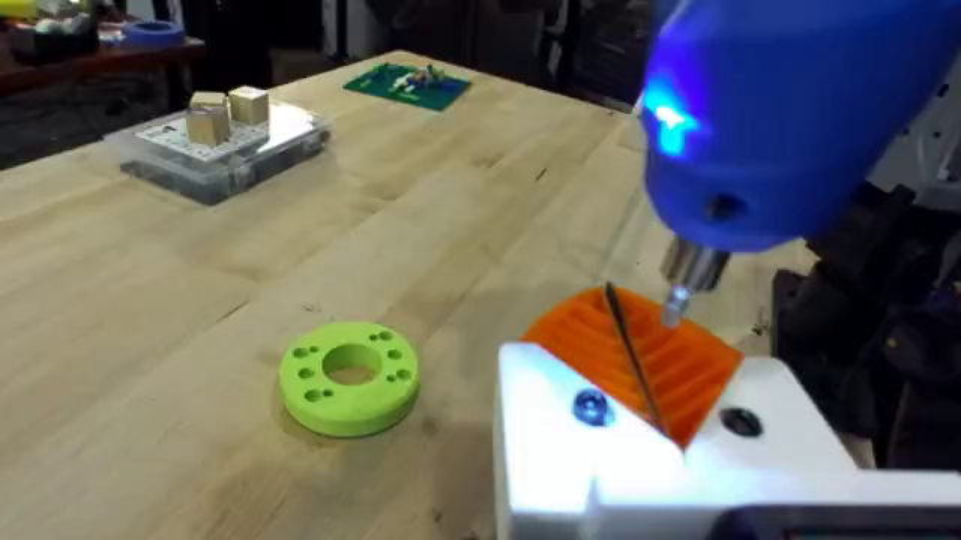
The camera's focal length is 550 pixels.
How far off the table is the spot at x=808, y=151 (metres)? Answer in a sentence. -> Its height is 0.25 m.
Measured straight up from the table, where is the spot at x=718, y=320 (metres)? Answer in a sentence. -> It's 0.00 m up.
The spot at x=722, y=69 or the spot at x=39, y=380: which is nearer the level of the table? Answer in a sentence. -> The spot at x=39, y=380 is lower.
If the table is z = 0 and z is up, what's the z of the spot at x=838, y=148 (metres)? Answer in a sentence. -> It's 0.25 m up.
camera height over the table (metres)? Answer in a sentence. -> It's 0.27 m up.
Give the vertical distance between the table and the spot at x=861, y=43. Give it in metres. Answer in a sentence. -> It's 0.26 m up.
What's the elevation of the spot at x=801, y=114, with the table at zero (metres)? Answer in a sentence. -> It's 0.25 m up.
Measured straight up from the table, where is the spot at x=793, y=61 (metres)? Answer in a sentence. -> It's 0.26 m up.
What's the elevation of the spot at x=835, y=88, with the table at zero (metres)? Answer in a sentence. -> It's 0.26 m up.
